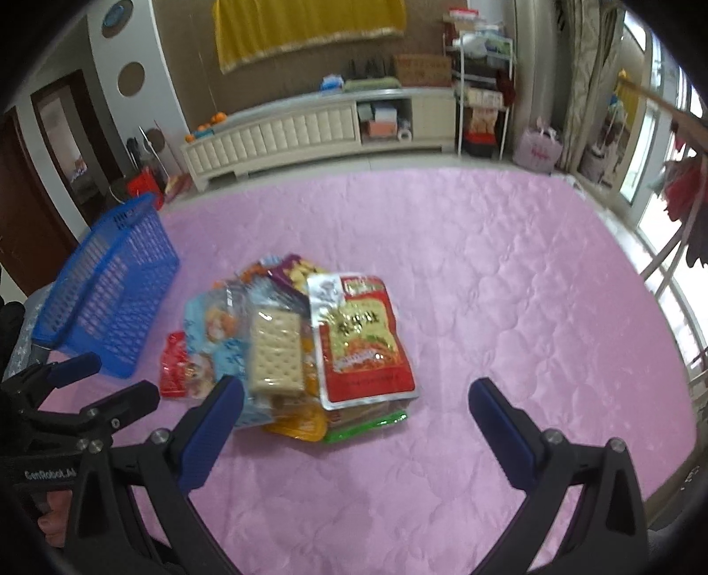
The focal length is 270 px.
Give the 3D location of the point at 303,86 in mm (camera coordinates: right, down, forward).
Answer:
(-338, -1416, 1354)

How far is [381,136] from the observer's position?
4.620 feet

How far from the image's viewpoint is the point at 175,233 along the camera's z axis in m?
0.454

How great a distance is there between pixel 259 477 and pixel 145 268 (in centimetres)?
30.0

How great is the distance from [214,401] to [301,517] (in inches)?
6.59

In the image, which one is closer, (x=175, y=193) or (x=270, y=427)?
(x=270, y=427)

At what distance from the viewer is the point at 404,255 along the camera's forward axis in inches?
13.23

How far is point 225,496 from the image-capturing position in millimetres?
181

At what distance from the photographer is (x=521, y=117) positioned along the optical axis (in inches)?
44.19

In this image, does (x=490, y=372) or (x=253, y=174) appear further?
(x=253, y=174)

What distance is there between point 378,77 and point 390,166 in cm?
63.2

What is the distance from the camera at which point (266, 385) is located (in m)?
0.208

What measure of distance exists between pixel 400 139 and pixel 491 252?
1398 mm

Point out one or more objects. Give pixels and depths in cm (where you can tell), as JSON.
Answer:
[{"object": "blue slatted basket", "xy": [111, 287]}, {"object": "long cream cabinet", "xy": [309, 133], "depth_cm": 135.0}, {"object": "yellow cloth", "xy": [305, 31]}, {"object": "white wire shelf", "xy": [484, 88]}, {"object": "dark door", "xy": [26, 207]}]

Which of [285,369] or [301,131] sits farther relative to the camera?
[301,131]

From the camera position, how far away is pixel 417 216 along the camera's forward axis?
0.382m

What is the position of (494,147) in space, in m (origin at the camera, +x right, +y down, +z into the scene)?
(0.868, -0.953, 1.336)

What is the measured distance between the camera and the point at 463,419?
20.8 centimetres
